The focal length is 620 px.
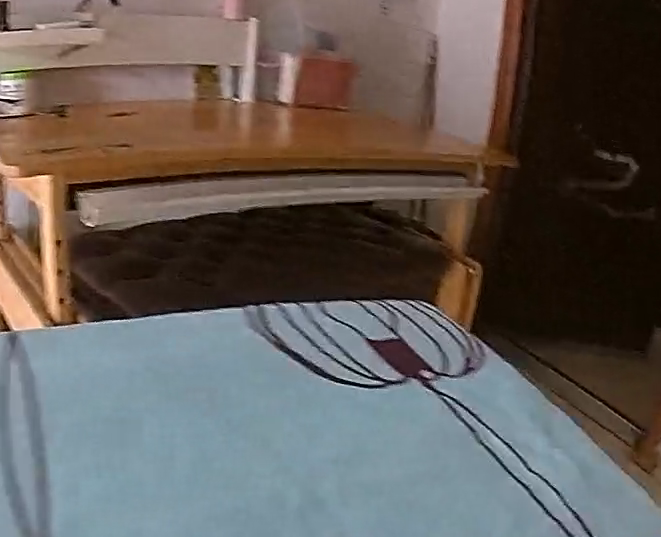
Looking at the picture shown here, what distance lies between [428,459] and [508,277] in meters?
1.982

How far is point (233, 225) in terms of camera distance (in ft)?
4.541

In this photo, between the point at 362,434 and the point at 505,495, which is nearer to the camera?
the point at 505,495

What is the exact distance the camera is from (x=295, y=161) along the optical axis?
42.56 inches

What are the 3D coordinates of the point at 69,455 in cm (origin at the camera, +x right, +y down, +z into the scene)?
(-10.4, 7.3, 22.0)

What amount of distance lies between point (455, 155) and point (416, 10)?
914 millimetres

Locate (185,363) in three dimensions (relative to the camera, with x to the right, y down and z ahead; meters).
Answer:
(-0.072, 0.047, 0.298)

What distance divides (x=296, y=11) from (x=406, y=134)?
0.534 meters

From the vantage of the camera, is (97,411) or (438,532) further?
(97,411)

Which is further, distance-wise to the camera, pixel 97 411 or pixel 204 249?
pixel 204 249

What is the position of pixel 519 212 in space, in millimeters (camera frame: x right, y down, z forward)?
(657, -217, 2071)

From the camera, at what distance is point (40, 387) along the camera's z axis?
0.846 ft

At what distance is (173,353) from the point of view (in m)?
0.305

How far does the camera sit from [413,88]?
211.1cm

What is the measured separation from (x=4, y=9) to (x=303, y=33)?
0.873 m

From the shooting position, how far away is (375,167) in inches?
48.60

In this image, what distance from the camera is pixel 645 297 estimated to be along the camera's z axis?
2.230 metres

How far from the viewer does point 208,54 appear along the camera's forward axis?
5.075 ft

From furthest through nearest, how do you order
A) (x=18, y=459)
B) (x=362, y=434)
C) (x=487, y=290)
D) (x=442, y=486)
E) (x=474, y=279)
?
1. (x=487, y=290)
2. (x=474, y=279)
3. (x=362, y=434)
4. (x=442, y=486)
5. (x=18, y=459)

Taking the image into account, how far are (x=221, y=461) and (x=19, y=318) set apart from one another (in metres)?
0.989

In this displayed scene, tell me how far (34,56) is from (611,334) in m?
2.160

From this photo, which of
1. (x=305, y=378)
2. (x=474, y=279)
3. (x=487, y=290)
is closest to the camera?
(x=305, y=378)

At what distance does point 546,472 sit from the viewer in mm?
267
